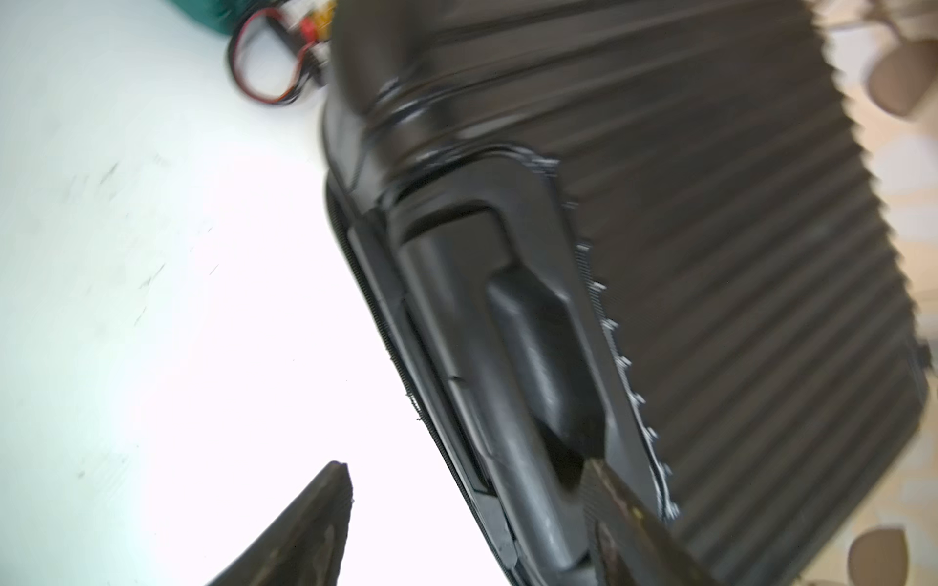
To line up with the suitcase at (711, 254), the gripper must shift right.
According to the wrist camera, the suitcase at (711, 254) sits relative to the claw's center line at 1.0 in up.
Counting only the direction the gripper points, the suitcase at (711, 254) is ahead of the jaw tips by 3.9 in.
